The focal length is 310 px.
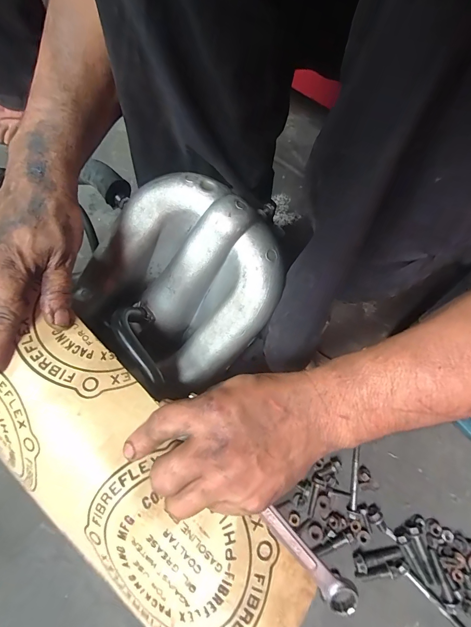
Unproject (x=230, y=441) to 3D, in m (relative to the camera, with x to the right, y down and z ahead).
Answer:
(-0.004, 0.079, 0.195)

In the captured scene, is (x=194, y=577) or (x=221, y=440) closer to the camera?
(x=221, y=440)

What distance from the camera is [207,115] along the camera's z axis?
0.262 metres

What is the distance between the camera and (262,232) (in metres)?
0.320

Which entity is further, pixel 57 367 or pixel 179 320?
pixel 179 320

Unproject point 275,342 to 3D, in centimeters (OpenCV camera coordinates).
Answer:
(4.1, 3.0, 32.7)

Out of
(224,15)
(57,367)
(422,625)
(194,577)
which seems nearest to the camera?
(224,15)

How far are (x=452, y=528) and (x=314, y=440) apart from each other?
1.125 ft

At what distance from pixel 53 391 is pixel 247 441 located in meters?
0.156

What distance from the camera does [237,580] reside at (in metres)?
0.227

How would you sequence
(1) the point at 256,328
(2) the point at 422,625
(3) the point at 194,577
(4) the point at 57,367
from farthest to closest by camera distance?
(2) the point at 422,625 → (1) the point at 256,328 → (4) the point at 57,367 → (3) the point at 194,577

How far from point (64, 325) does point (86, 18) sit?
249mm

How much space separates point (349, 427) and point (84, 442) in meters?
0.192

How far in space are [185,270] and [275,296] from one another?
0.102m

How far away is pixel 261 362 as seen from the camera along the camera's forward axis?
432 mm

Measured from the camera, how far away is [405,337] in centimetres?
22.0

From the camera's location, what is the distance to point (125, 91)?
25.6cm

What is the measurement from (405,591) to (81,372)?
0.454 m

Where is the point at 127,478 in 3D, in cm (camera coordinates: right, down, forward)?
(-8.0, 12.2, 23.4)

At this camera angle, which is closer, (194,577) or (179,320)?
(194,577)

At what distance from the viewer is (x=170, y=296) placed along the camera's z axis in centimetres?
36.1

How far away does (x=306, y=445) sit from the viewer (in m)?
0.219

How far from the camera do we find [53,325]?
25.5 cm
